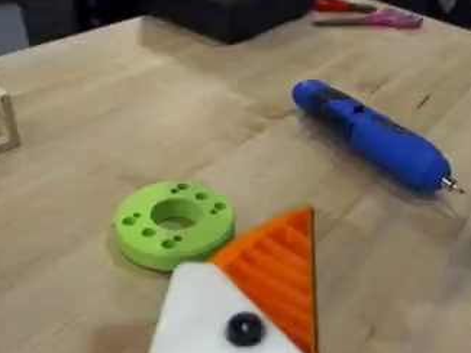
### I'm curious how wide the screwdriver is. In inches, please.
1.7 inches

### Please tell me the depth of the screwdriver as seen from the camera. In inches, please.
19.8 inches

